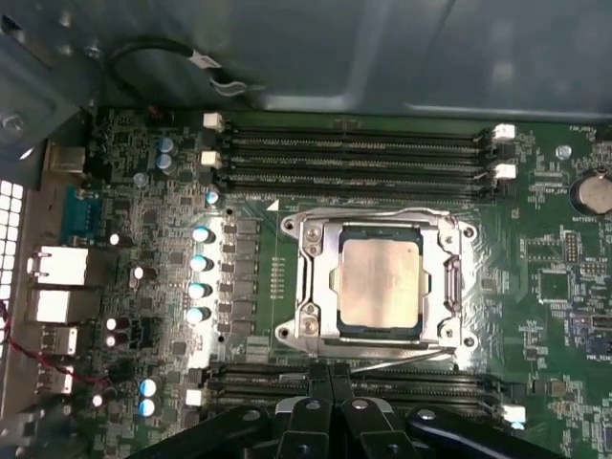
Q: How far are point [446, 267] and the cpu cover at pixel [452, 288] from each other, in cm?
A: 1.1 cm
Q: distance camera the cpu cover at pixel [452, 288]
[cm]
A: 18.9 cm
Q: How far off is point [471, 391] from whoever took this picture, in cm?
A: 18.7 cm
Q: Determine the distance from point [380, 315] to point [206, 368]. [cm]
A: 8.8 cm
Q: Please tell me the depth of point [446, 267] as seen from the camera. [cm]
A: 19.1 cm
